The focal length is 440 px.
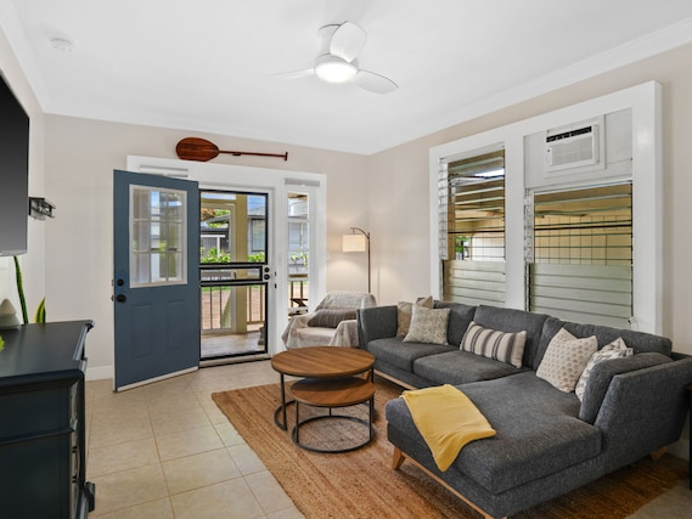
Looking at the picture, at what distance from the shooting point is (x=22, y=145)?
82.5 inches

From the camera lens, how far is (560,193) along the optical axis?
11.2 ft

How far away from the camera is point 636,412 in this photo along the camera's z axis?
2.25 metres

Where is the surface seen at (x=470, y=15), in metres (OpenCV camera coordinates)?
(0.75, -1.47, 2.61)

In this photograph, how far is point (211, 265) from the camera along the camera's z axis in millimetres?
5256

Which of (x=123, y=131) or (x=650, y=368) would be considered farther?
(x=123, y=131)

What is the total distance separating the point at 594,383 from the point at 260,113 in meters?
3.81

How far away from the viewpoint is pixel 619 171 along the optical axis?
2992mm

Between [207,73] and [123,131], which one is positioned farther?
[123,131]

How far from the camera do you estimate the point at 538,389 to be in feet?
8.79

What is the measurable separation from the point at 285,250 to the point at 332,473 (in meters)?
3.15

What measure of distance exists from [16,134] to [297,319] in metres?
3.15

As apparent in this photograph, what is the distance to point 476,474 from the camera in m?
1.93

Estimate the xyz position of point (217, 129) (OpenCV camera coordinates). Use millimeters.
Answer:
(-1432, -1449, 4900)

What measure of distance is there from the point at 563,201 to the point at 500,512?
7.89 feet

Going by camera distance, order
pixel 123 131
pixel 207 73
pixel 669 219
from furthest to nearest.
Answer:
pixel 123 131, pixel 207 73, pixel 669 219

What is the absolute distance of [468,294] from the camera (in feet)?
14.1

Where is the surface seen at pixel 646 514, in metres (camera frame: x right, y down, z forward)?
(1.49, 1.27, 2.13)

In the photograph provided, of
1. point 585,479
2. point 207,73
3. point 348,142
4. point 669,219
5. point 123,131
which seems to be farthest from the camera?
point 348,142

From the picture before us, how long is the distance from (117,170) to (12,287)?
1.54m

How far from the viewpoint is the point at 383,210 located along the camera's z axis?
5587 mm

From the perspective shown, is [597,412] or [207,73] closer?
[597,412]

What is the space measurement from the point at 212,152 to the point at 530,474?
4.27 m
